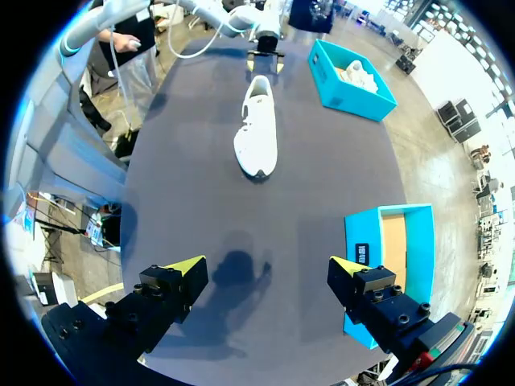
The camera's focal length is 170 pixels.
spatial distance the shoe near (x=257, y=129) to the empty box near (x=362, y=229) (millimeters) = 350
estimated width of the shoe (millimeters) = 90
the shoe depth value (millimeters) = 376
